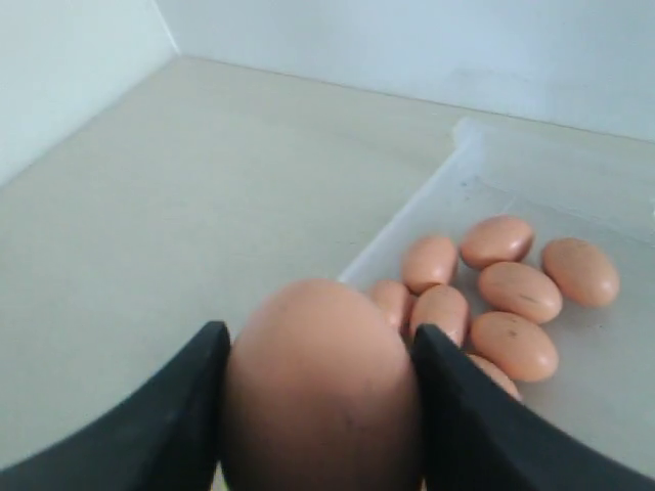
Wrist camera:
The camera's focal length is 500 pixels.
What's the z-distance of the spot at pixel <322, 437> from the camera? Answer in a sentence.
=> The distance from the camera to the spot at pixel <322, 437> is 8.6cm.
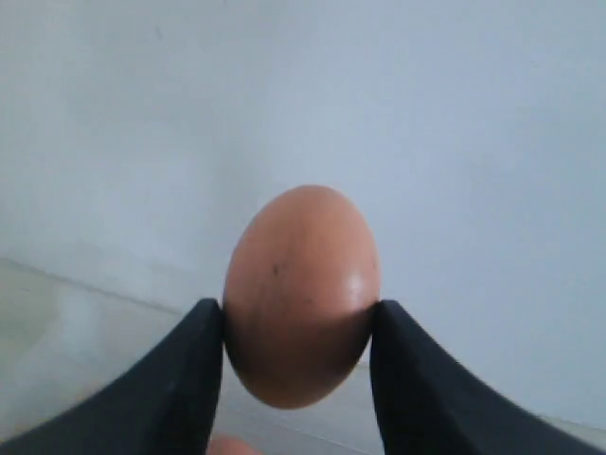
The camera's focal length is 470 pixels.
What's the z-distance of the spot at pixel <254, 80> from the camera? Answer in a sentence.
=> The distance from the camera to the spot at pixel <254, 80> is 41.8cm.
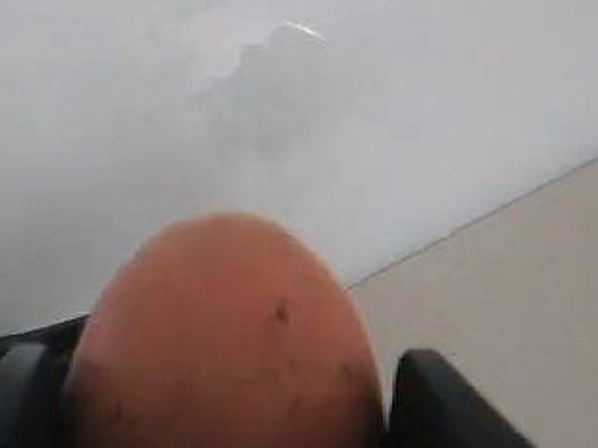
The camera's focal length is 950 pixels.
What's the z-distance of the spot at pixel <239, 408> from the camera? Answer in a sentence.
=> The distance from the camera to the spot at pixel <239, 408> is 10.2cm.
